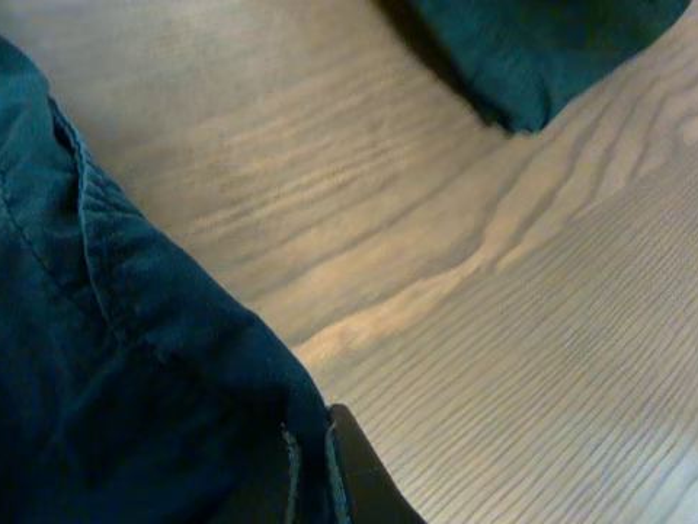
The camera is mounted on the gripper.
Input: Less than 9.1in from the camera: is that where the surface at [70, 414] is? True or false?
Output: True.
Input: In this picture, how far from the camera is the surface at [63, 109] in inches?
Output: 7.3
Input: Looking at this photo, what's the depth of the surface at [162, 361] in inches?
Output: 6.6
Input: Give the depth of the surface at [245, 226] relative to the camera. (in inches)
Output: 8.1
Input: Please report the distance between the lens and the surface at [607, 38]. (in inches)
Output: 12.2
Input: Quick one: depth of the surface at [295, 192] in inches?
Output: 8.7
